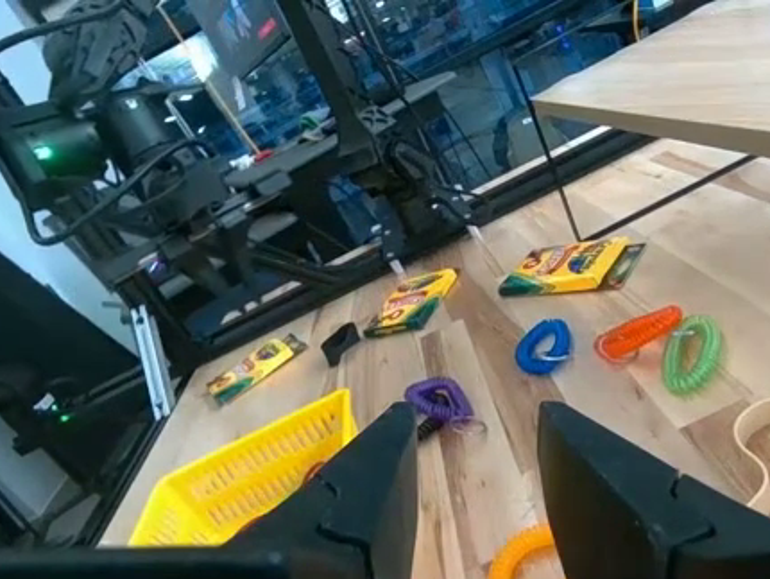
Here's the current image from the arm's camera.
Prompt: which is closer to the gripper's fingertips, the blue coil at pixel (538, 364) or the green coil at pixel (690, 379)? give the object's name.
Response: The green coil

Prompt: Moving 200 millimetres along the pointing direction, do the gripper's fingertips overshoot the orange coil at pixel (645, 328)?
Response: No

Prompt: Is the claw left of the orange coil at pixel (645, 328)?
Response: Yes

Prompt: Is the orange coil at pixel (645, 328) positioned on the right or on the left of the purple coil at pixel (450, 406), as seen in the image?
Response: Right

